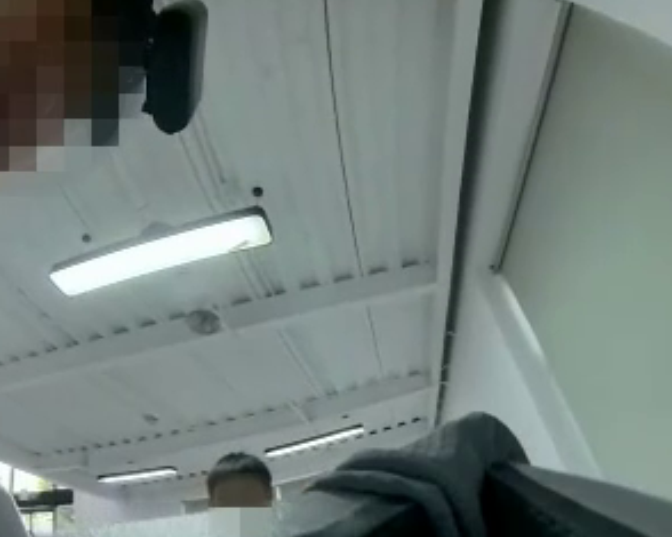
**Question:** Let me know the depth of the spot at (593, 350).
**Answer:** 1.19 m.

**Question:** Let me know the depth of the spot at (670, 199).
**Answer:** 0.70 m.

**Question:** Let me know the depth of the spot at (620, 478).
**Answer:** 1.02 m.

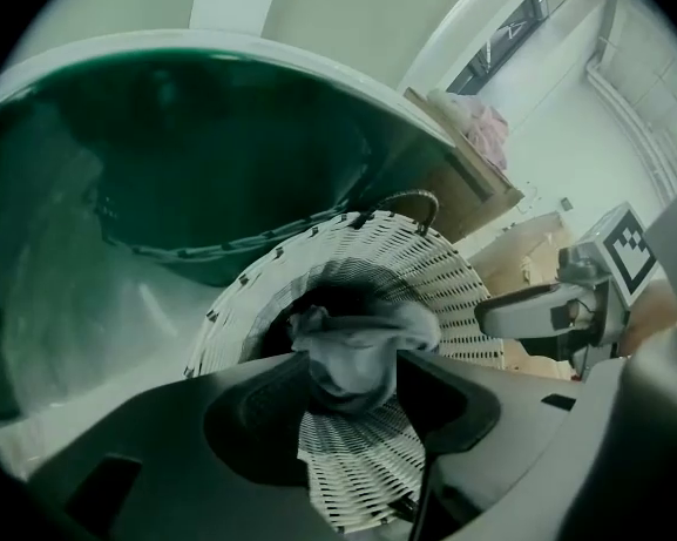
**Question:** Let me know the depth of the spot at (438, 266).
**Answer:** 0.32 m.

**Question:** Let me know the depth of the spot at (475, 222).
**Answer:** 0.43 m.

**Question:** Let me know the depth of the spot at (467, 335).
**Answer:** 0.33 m.

